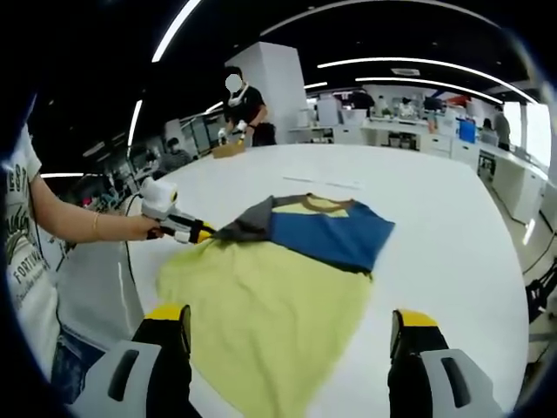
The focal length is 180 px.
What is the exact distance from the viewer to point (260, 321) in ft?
0.685

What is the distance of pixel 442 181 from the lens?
427 mm

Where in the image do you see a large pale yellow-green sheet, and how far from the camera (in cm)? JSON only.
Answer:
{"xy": [278, 326], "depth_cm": 19.9}

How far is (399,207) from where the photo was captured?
1.185ft

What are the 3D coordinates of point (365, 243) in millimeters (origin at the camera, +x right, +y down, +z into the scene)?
(130, 34, 284)

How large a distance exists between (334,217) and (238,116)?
150.6cm

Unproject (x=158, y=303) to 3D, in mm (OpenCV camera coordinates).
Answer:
(-230, 145, 250)

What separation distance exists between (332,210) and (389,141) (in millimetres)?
4609

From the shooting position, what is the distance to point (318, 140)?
3.060 meters

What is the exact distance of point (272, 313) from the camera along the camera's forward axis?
0.712 ft

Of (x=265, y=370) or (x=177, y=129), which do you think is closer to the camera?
(x=265, y=370)

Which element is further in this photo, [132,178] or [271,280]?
[132,178]

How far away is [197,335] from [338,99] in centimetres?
275.8

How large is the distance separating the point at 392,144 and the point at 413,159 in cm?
408.4

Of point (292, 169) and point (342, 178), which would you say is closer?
point (342, 178)

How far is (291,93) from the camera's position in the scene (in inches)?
104.36

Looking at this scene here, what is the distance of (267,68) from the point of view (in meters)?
2.196

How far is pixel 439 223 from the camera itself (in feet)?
0.941
